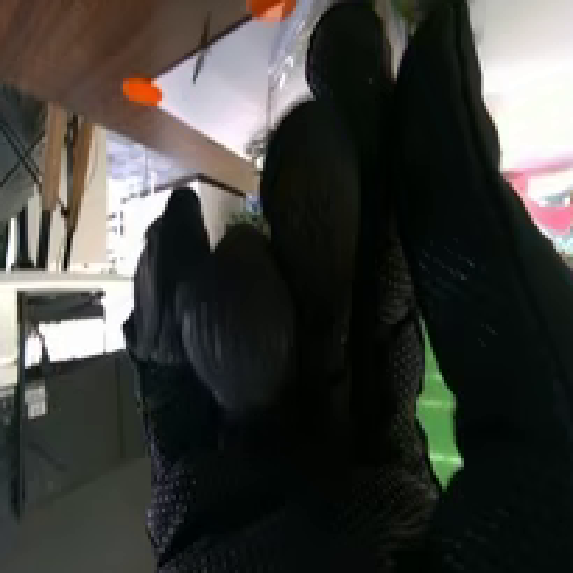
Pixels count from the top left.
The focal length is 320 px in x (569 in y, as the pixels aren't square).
From the lens, the point at (x=501, y=110) is about 0.14 metres away.
The point at (x=546, y=124) appears at a camera distance of 0.16 metres.
Seen from the camera, the point at (x=18, y=345) lies at a depth of 0.58 metres.
